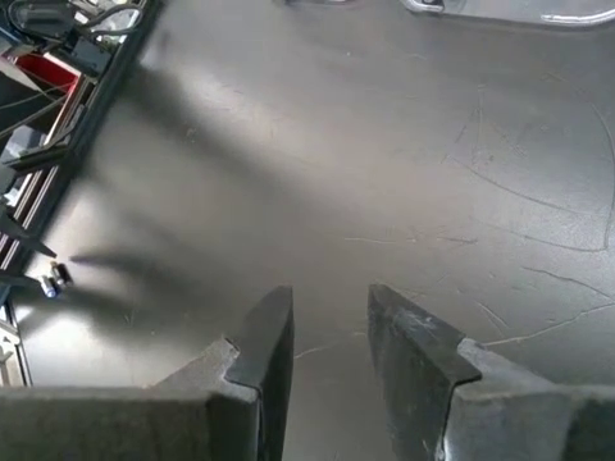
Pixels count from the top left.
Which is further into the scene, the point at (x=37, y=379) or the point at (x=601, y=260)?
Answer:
the point at (x=37, y=379)
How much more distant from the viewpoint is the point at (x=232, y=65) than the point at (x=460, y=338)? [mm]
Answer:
approx. 320 mm
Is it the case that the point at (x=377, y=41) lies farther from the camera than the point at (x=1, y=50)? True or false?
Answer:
false
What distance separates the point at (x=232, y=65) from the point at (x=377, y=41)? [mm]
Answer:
approx. 161 mm
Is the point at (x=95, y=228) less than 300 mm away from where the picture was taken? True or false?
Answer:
false
